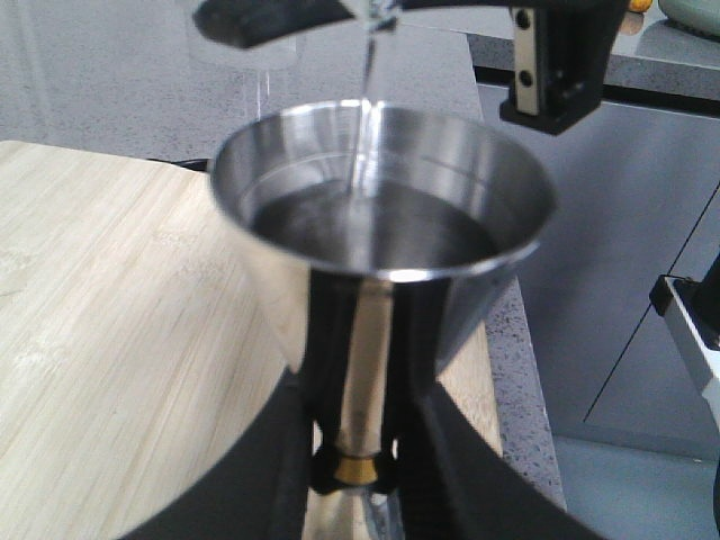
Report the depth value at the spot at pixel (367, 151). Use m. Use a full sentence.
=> The distance between the lens and the spot at pixel (367, 151) is 0.11 meters.
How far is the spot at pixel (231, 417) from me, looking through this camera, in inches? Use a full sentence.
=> From where the picture was taken, the spot at pixel (231, 417) is about 8 inches away.
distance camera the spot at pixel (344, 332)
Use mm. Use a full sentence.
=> The spot at pixel (344, 332) appears at a camera distance of 74 millimeters.
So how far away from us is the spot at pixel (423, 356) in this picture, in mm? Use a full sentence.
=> The z-distance from the camera to the spot at pixel (423, 356) is 79 millimeters.
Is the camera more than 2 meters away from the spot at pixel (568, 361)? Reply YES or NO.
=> NO
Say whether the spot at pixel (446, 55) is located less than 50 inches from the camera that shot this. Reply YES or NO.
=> YES
